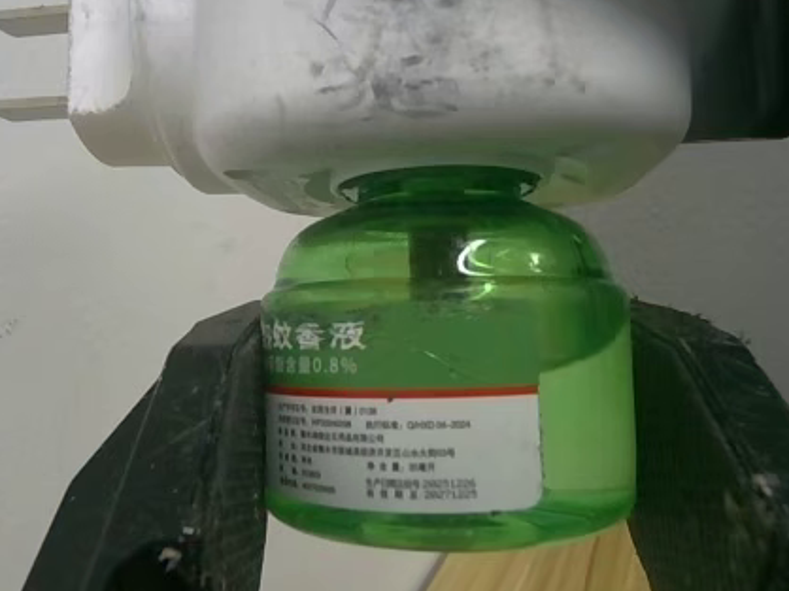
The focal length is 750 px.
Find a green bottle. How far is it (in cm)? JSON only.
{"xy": [446, 378], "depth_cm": 7.0}
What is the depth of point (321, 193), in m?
0.08
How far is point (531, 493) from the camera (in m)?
0.07
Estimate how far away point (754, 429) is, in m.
0.07
